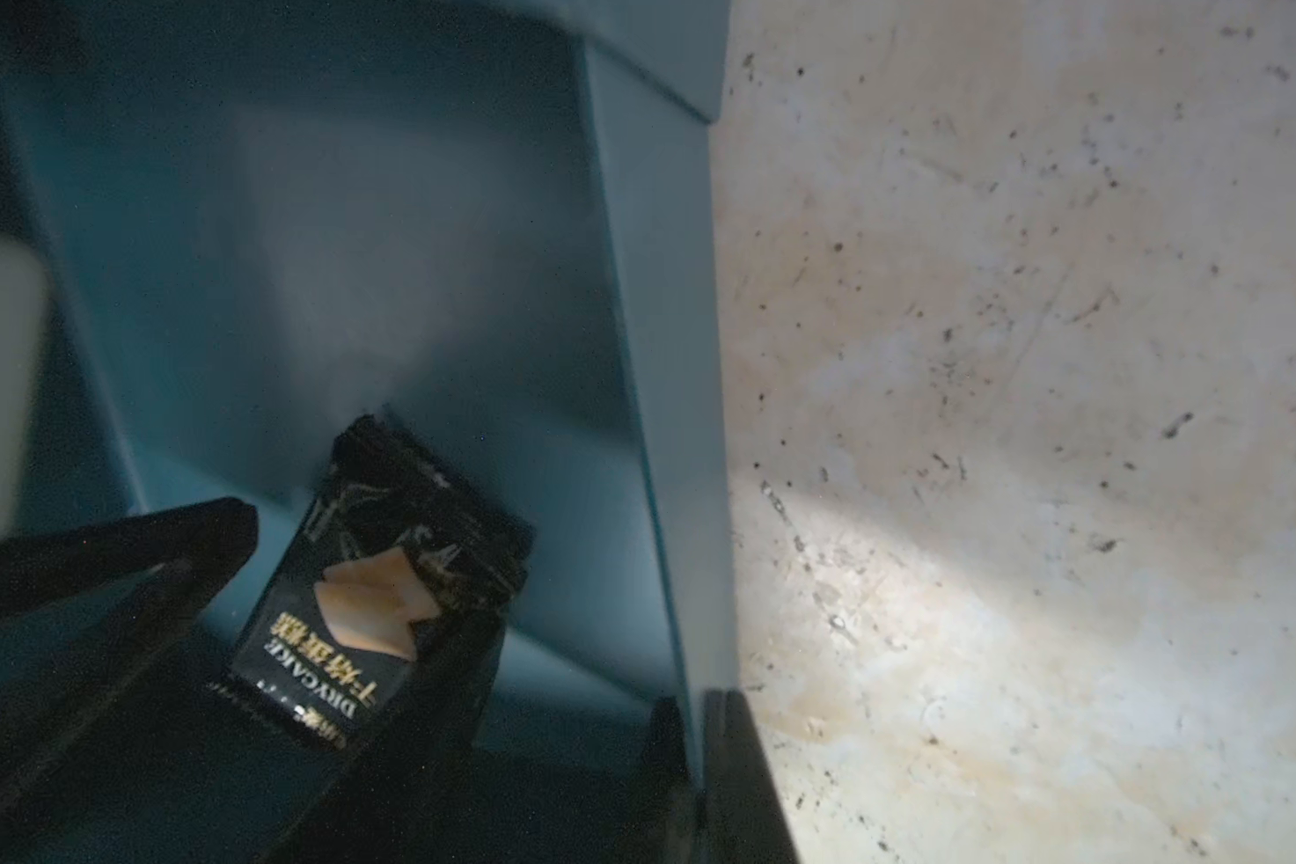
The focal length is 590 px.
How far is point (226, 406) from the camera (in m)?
0.153
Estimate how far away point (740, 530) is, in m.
0.129
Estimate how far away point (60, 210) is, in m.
0.143
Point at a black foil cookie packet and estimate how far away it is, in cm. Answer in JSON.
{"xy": [405, 553], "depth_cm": 13.8}
